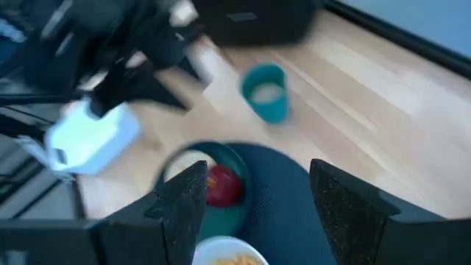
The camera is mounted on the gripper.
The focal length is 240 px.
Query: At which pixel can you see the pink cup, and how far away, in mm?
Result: Not in frame.
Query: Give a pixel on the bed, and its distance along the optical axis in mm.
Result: Not in view.
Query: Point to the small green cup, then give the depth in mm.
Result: [266, 93], 439 mm
